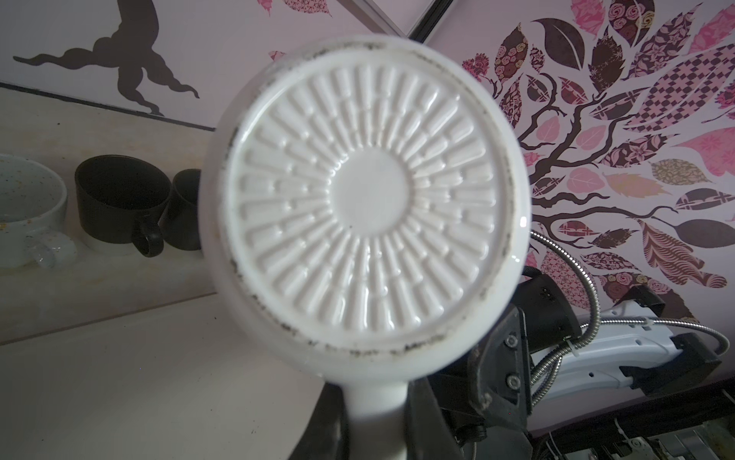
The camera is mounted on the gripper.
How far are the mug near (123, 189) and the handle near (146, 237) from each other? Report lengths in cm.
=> 9.5 cm.
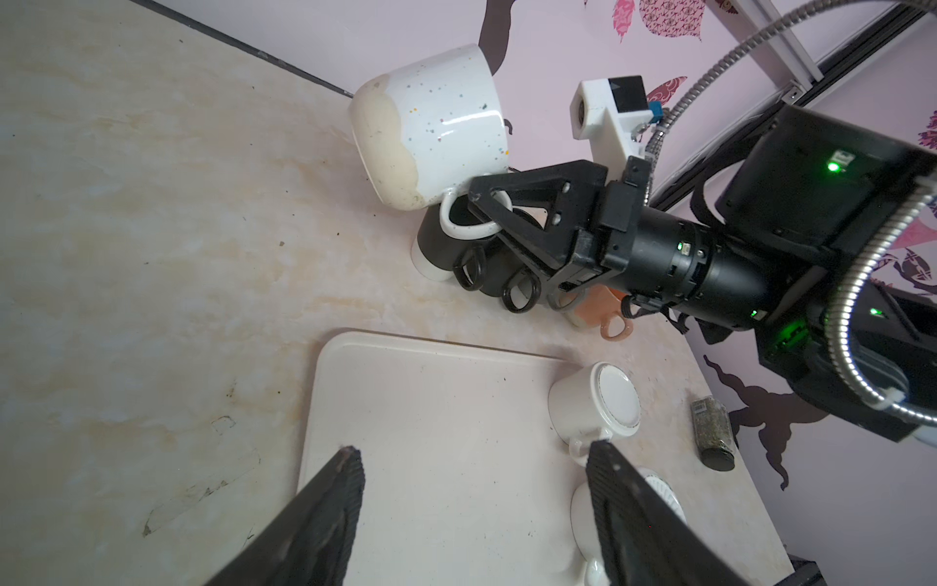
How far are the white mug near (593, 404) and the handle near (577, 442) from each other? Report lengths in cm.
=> 5.8 cm.
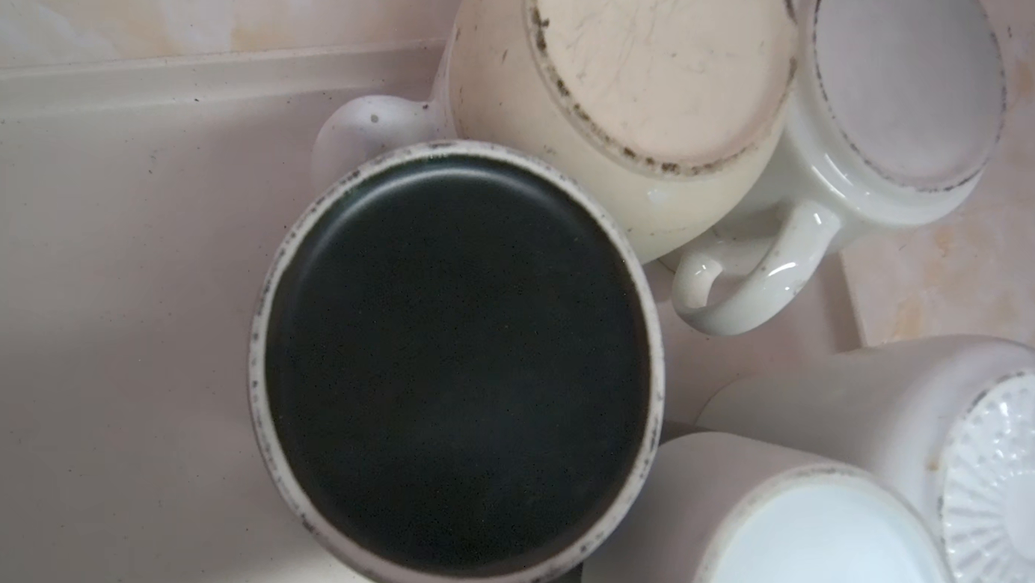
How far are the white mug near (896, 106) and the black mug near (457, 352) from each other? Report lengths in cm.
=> 14.7 cm.
